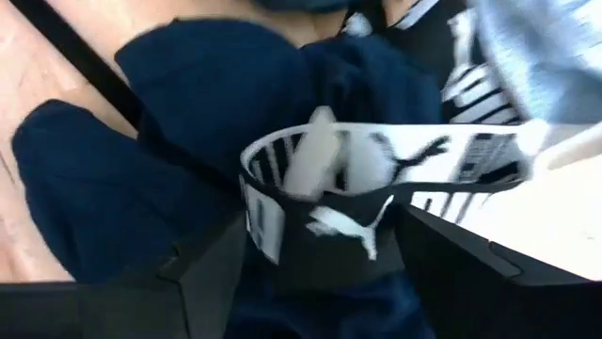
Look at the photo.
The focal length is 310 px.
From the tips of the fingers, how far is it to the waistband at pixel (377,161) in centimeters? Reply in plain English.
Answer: Estimated at 2.9 cm.
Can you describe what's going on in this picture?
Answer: A close-up, slightly blurry view shows a pile of clothing on a pale, wood-toned surface. There is dark navy fabric, a black and white band with a leaping cat logo, and some light blue and white cloth to the right. Dark gripper parts reach in from the bottom edge.
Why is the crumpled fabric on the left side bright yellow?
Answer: The crumpled fabric on the left is actually dark navy blue, not yellow.
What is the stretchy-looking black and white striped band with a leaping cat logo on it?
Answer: It looks like the elastic waistband of a piece of clothing, probably underwear.
